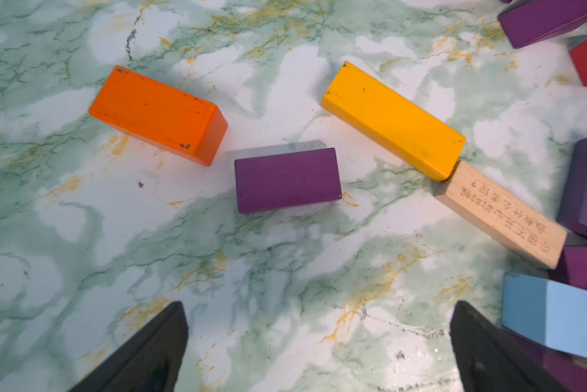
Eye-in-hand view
Prompt: 0.06 m of clearance, enough for the tan block seen at (533,236)? Answer yes or no.
Response: Yes.

Prompt: From this photo, how wide is the purple bar seen at (293,178)?
Response: 0.029 m.

Prompt: I want to know how far the tan block seen at (533,236) is from the purple bar seen at (293,178).
Response: 0.147 m.

Prompt: From where this photo was taken, how far away is the purple bar seen at (293,178)?
Response: 0.157 m.

Prompt: I want to know how far the tan block seen at (533,236) is from the camera.
Response: 0.163 m.

Prompt: The purple bar seen at (293,178): how long?
Response: 0.059 m.

